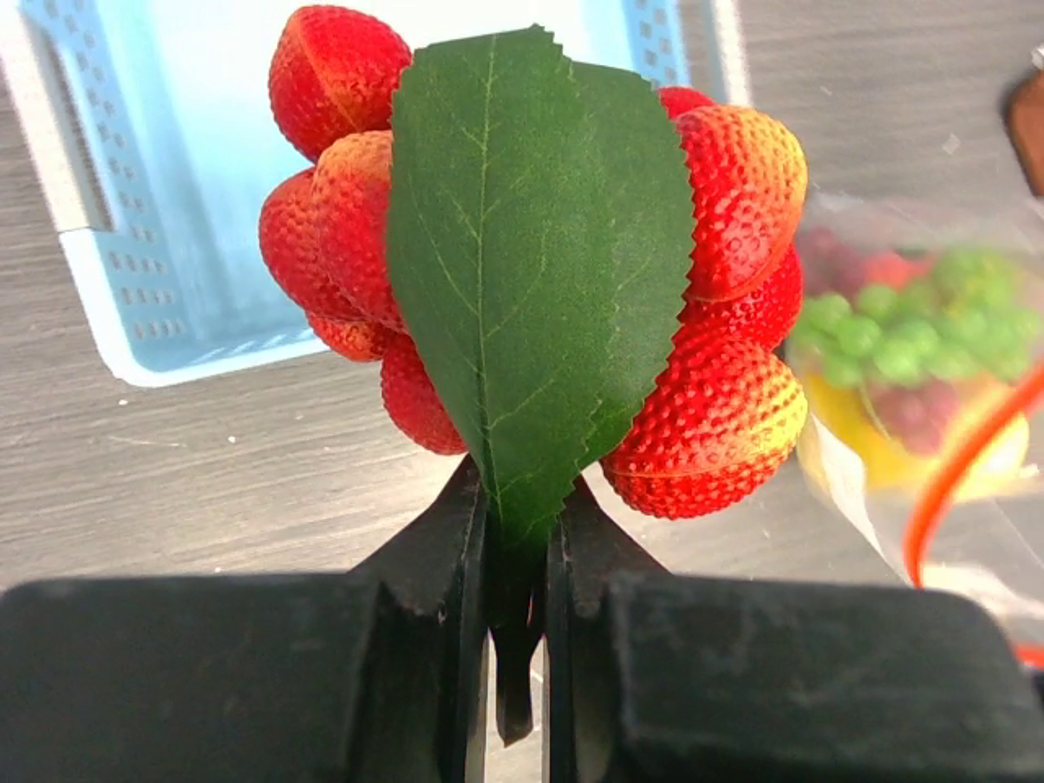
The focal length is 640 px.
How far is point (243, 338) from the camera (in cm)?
33.4
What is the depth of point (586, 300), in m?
0.09
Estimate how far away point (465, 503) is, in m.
0.11
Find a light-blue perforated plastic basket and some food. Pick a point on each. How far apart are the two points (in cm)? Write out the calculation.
Light-blue perforated plastic basket: at (183, 154), depth ≈ 31.9 cm
Food: at (720, 423), depth ≈ 10.1 cm
Difference across the image ≈ 23.7 cm
Depth difference = 31.9 - 10.1 = 21.8 cm
Straight-line distance = √(difference across the image² + depth difference²) = √(23.7² + 21.8²) = 32.2 cm
